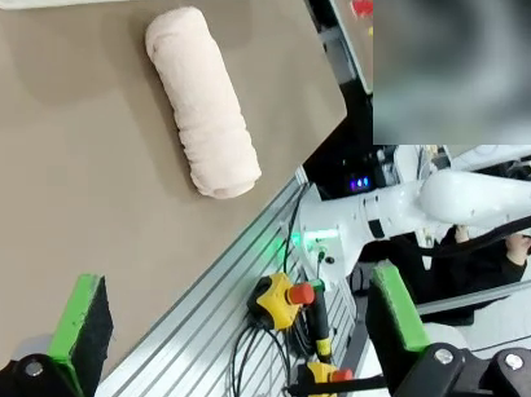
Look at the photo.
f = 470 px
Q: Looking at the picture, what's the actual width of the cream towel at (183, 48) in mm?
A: 69
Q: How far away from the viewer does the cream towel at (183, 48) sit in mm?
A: 490
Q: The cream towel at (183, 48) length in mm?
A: 212
